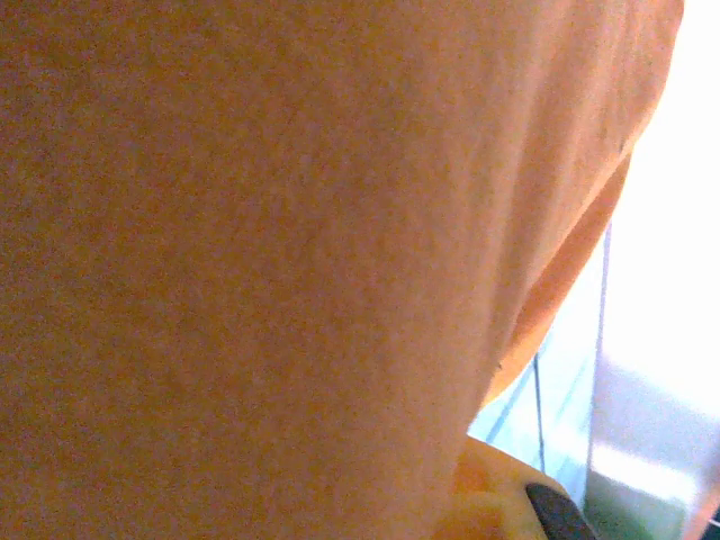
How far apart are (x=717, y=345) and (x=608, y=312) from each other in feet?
0.222

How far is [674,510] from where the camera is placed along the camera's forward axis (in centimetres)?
47.2

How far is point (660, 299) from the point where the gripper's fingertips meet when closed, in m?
0.284

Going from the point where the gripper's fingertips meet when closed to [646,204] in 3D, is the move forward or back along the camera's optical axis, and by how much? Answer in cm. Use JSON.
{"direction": "forward", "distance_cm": 16.0}

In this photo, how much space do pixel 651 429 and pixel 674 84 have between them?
12.70 inches

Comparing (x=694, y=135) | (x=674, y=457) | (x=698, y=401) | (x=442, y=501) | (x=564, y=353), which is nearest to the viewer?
(x=442, y=501)

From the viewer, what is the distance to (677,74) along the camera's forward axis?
0.202 metres

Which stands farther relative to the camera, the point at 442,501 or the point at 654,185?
the point at 654,185

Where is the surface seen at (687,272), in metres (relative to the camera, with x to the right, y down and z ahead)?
(0.202, 0.000, 0.270)

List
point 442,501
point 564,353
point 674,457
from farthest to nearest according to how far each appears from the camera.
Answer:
point 674,457
point 564,353
point 442,501

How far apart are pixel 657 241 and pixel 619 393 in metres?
0.179

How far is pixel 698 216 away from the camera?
0.243 m

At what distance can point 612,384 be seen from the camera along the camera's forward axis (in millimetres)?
381

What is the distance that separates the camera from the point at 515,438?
238mm

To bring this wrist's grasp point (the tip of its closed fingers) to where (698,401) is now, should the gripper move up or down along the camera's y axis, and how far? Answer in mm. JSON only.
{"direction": "down", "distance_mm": 66}

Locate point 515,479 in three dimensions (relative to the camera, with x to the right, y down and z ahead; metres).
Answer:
(0.023, 0.030, 0.065)

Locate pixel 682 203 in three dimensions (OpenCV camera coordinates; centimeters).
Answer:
(17.9, -3.8, 24.3)

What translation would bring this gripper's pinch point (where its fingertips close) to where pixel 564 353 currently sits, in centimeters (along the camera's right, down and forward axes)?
(12.4, 1.5, 17.5)

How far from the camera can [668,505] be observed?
472 mm

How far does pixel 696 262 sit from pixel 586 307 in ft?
0.216

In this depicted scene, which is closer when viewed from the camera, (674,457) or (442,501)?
(442,501)

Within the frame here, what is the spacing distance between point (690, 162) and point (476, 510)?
245mm

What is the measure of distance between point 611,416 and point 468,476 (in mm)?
428

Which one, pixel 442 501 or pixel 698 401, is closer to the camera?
pixel 442 501

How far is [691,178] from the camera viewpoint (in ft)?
0.759

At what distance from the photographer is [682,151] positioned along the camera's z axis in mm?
225

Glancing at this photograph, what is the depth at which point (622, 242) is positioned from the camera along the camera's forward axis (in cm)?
27.8
